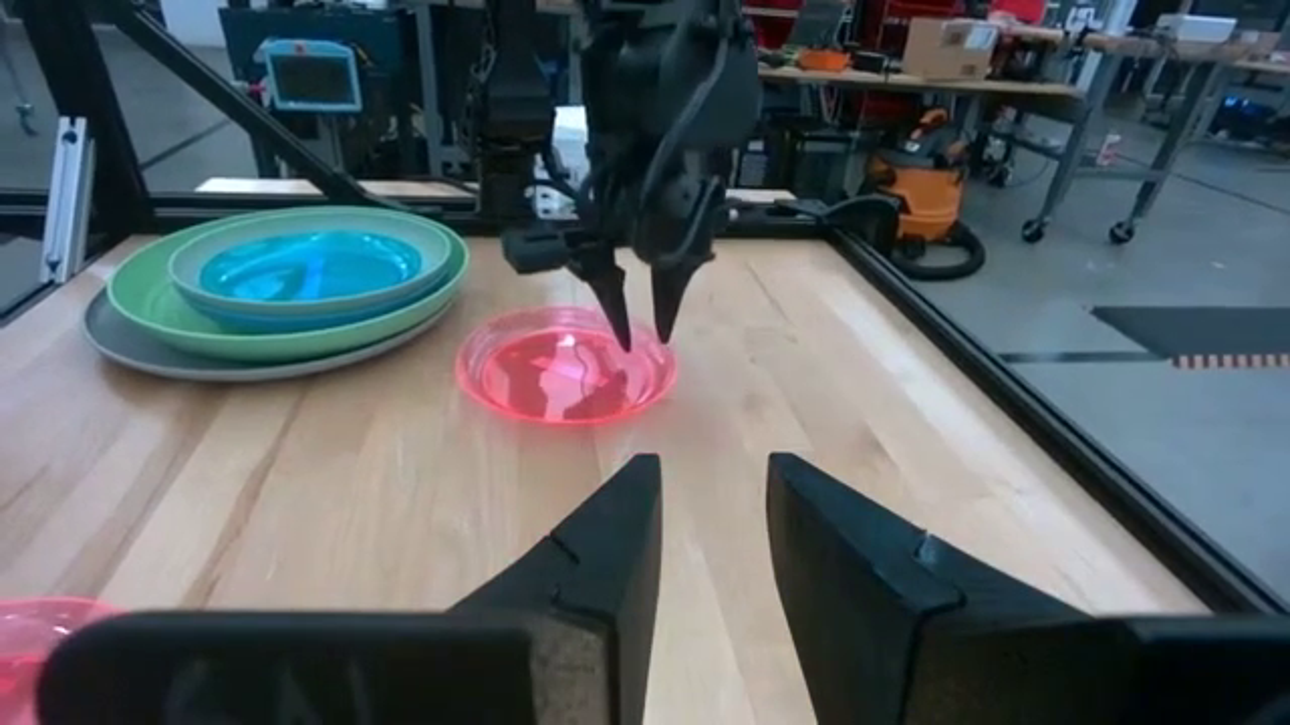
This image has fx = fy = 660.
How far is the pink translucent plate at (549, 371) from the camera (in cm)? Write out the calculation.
Physical size ~ 15.8 cm
Opposite edges: (456, 365), (674, 365)
Size in pixels = 674 - 456 = 218 px
Depth = focal length * physical size / size in pixels = 660 * 15.8 / 218 = 47.8 cm
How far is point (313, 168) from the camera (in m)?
0.621
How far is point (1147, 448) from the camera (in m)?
1.947
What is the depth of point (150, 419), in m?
0.397
